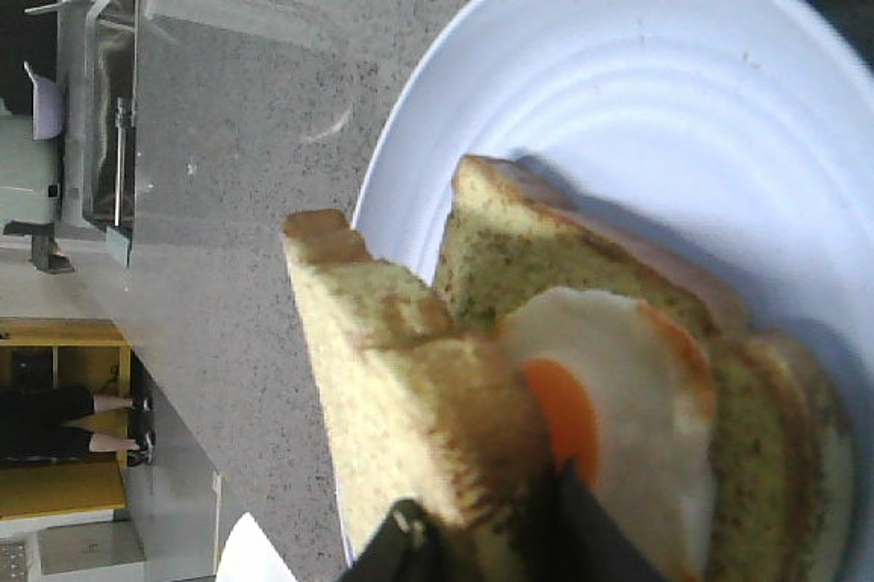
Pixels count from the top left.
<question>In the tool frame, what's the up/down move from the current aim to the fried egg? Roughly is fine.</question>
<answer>Around 8 mm up, I think.</answer>
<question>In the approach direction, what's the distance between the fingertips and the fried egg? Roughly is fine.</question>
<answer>The fried egg is 32 mm ahead.</answer>
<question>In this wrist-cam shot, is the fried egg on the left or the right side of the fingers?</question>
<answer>That's right.</answer>
